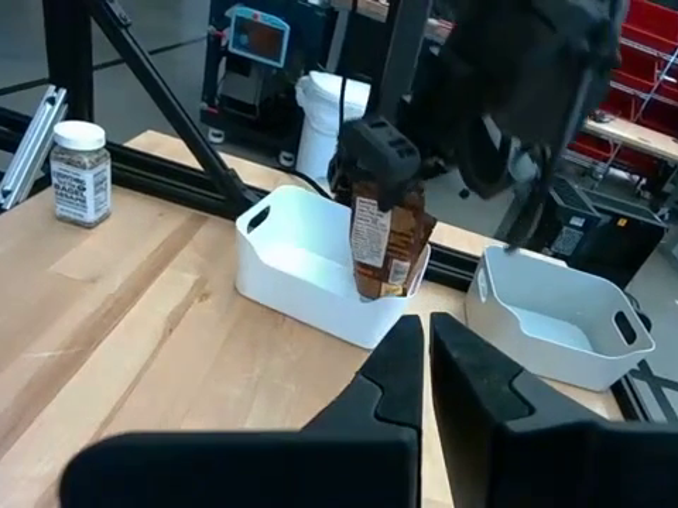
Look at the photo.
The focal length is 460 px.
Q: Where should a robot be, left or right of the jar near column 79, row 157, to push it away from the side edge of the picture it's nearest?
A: left
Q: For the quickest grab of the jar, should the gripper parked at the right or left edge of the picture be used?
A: left
